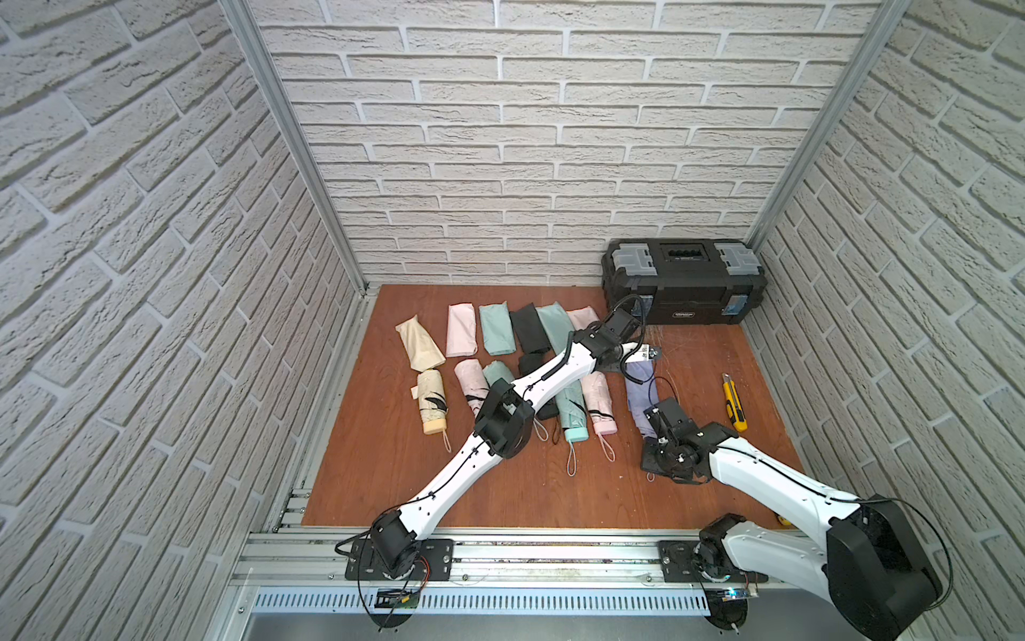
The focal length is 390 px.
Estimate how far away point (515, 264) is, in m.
1.207
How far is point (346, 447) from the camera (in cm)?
90.6
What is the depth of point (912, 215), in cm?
67.2
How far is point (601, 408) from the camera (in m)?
0.934
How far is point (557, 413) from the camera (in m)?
0.938
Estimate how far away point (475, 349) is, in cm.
106.1
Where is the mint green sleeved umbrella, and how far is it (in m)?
(496, 325), 1.117 m
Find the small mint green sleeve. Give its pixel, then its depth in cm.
(559, 326), 112.1 cm
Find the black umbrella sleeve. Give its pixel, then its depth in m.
(530, 333), 1.098 m
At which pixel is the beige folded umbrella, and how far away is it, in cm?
(428, 392), 94.7 cm
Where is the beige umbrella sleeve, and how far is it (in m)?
(422, 352), 1.040 m
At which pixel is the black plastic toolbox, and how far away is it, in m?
(704, 281), 1.020 m
